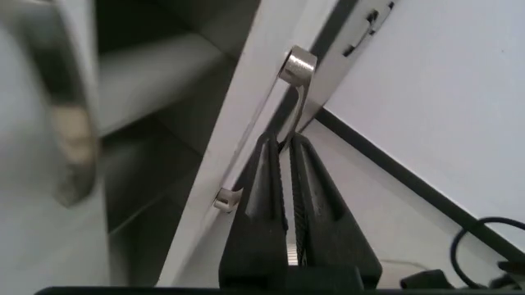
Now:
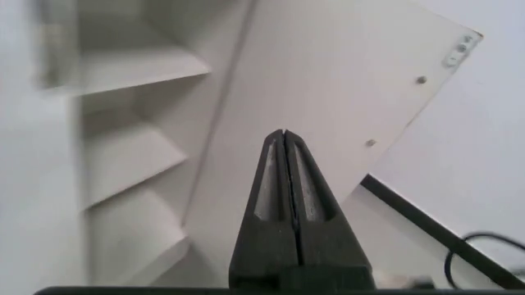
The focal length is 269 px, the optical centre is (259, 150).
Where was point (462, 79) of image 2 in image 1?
[491, 46]
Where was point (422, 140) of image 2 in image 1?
[436, 110]
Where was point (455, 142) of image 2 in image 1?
[471, 114]
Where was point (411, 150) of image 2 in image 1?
[422, 120]
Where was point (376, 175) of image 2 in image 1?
[382, 145]
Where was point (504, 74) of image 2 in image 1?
out of view
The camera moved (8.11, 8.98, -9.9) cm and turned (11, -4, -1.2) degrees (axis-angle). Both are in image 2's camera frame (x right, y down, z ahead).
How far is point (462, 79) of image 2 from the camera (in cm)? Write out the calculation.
In image 1: (491, 46)
Lens distortion: too large to triangulate
Depth ~ 88.9 cm
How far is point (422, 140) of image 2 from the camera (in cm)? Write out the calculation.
In image 1: (436, 110)
Lens distortion: small
Corrected for the turn = (436, 110) rotated by (-11, 4, 1.2) degrees = (463, 165)
Disparity in x = 463 - 422 = 41 px
Pixels from centre = 463 - 259 = 204 px
Depth = (focal length * move right - pixels from centre * move ahead) / disparity = (269 * 8.11 - 204 * (-9.9)) / 41 = (2181.59 - (-2019.6)) / 41 = 4201.19 / 41 = 102.5 cm
